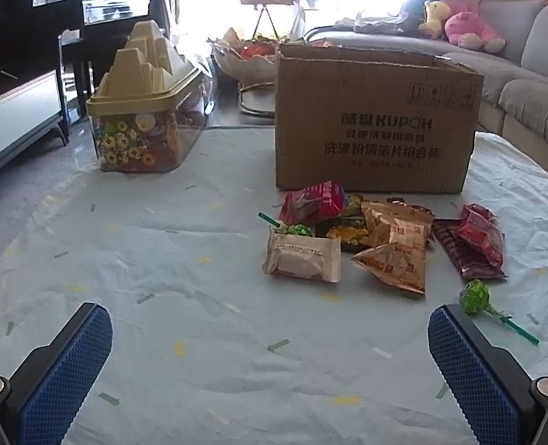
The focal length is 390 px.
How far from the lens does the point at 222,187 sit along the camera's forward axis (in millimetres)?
444

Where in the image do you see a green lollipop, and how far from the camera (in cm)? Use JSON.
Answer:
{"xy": [475, 296], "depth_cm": 25.9}

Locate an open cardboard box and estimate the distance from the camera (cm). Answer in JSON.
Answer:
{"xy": [375, 123], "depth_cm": 38.8}

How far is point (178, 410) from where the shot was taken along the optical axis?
0.668 feet

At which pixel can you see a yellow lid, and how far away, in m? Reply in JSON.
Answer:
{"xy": [141, 75], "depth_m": 0.428}

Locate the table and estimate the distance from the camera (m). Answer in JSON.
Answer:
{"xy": [150, 273], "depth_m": 0.312}

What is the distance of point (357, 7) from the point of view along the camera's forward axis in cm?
375.1

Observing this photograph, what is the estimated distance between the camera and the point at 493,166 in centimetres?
51.4

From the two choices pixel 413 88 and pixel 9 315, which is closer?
pixel 9 315

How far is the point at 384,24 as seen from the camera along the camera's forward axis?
6.870 ft

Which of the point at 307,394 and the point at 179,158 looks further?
the point at 179,158

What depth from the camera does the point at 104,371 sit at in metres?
0.22

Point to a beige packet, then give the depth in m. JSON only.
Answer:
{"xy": [303, 257], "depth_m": 0.300}

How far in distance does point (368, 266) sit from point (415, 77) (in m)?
0.21

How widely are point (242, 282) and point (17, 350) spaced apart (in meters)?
0.19

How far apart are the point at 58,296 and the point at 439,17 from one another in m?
2.87

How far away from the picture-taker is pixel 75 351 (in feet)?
0.28

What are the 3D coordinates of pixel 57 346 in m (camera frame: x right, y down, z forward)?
(-0.053, 0.032, 0.081)

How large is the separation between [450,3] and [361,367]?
295.8 cm

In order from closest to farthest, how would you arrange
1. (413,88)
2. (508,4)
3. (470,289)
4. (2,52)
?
(470,289) → (413,88) → (2,52) → (508,4)

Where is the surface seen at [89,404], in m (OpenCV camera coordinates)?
(-0.113, 0.114, 0.199)

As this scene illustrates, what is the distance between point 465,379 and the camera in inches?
3.22
